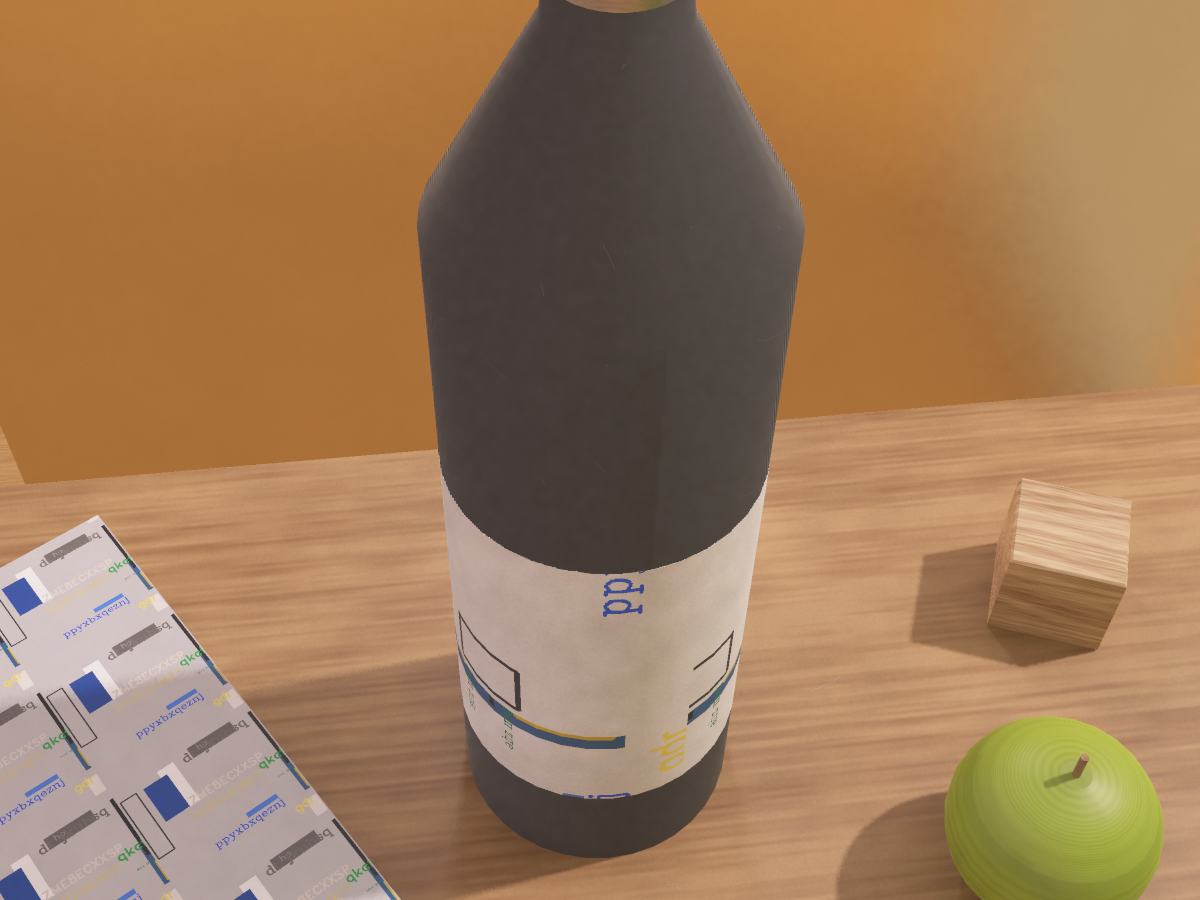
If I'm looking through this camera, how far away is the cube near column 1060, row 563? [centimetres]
52.6 cm
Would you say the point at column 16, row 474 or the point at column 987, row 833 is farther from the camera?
the point at column 16, row 474
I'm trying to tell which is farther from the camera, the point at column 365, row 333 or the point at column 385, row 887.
the point at column 365, row 333
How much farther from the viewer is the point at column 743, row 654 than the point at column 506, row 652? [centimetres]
12.8 cm
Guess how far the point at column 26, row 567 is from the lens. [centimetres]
54.4 cm
